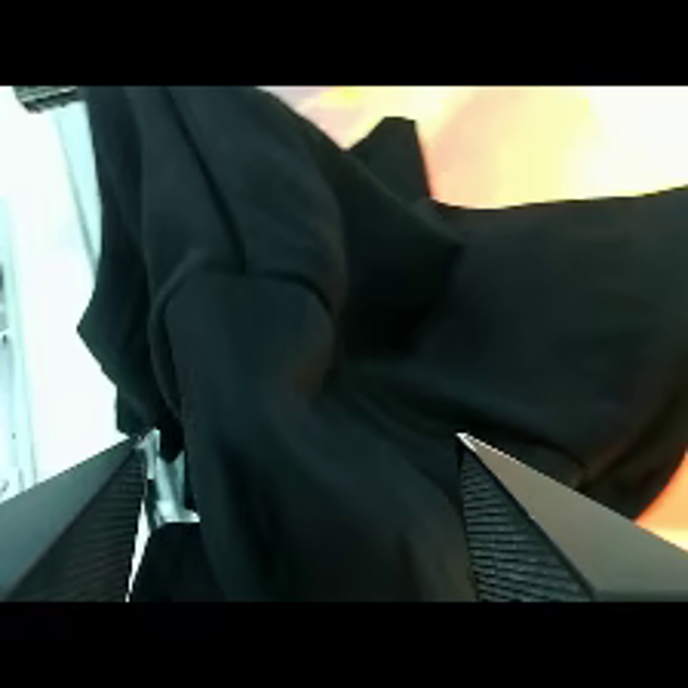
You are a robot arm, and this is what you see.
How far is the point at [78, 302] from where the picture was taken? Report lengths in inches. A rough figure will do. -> 26
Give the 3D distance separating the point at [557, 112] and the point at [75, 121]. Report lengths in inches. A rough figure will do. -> 24
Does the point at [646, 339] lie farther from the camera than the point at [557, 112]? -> no
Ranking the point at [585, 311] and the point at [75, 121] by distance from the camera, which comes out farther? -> point at [75, 121]
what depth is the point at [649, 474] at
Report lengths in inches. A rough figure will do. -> 15
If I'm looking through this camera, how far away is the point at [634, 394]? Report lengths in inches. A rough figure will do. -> 15
